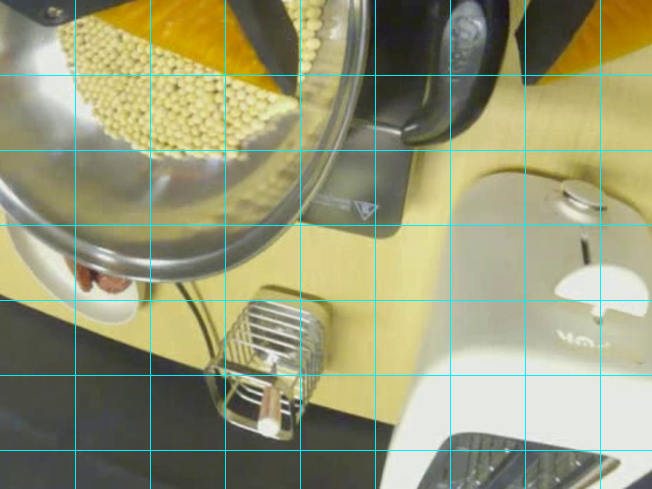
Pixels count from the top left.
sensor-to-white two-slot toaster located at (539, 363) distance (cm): 14.6
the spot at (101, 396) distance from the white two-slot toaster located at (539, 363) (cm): 62.9
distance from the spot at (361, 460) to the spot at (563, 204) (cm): 43.5
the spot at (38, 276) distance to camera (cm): 53.5
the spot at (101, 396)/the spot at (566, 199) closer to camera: spot at (566, 199)
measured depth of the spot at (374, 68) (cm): 21.2
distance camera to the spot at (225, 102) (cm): 25.2
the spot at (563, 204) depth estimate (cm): 22.2
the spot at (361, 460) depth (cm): 50.0
